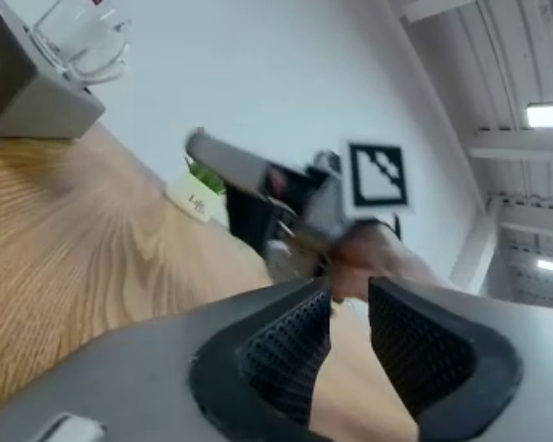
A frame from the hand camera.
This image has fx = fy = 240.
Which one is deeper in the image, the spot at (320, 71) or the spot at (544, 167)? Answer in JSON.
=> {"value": "spot at (544, 167)"}
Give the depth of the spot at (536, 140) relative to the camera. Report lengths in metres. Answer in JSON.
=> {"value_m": 1.41}
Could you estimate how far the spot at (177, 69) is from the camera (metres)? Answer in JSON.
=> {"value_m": 1.06}
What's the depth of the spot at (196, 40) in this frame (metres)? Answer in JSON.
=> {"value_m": 1.03}
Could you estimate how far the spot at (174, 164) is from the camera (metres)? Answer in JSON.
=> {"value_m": 1.21}
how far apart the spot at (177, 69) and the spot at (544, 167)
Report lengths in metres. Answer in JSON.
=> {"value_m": 3.64}
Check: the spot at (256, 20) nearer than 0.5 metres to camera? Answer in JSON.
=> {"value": false}
